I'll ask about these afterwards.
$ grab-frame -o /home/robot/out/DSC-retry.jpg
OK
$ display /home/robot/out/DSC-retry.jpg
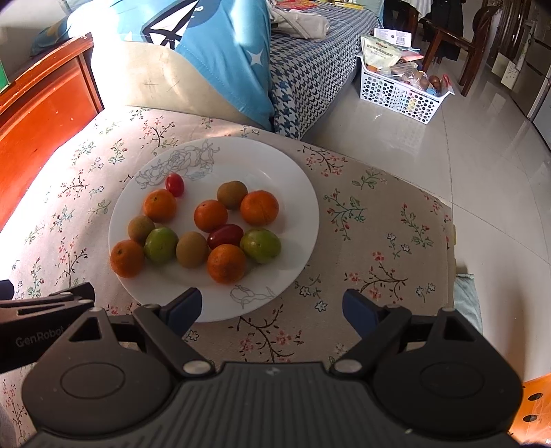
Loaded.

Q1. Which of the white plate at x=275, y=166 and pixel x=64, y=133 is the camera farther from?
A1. pixel x=64, y=133

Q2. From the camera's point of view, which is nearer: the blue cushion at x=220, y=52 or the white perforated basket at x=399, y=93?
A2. the blue cushion

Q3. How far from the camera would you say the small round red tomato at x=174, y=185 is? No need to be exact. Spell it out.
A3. two hundred forty-one millimetres

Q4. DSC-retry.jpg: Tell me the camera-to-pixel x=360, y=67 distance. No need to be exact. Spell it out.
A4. nine hundred seventy-three millimetres

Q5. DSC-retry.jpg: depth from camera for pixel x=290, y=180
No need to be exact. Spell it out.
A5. two hundred fifty-four millimetres

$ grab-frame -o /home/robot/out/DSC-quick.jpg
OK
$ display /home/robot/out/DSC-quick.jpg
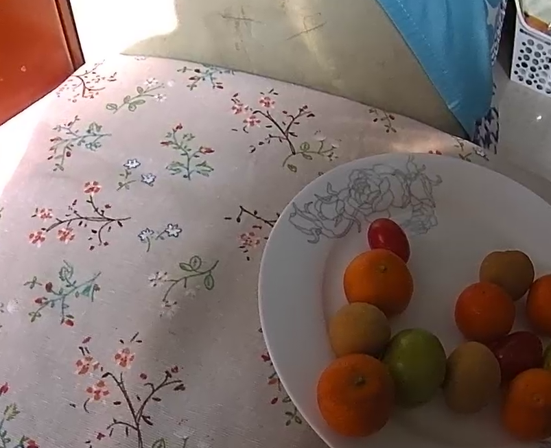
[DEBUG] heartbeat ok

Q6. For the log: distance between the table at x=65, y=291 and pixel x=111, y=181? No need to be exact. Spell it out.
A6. eighty-one millimetres

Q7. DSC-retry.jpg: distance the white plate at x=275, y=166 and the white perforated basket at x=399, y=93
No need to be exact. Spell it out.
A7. nine hundred sixty-eight millimetres

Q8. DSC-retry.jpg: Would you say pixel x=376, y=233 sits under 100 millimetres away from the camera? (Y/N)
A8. N

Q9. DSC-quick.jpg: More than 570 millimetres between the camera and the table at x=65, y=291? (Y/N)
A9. N

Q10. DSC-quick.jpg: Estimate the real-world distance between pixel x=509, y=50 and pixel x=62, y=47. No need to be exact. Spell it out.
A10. one thousand seventy-five millimetres

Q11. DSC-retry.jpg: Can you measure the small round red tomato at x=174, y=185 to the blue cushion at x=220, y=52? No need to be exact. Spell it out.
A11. one hundred sixty millimetres

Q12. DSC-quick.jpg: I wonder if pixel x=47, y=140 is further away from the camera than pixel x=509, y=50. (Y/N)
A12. N

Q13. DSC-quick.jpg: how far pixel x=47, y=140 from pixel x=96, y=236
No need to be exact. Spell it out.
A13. one hundred three millimetres

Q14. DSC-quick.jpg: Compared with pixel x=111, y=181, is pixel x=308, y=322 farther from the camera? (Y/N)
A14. N

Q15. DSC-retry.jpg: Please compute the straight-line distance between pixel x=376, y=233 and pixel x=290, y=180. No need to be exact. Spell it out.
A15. one hundred two millimetres

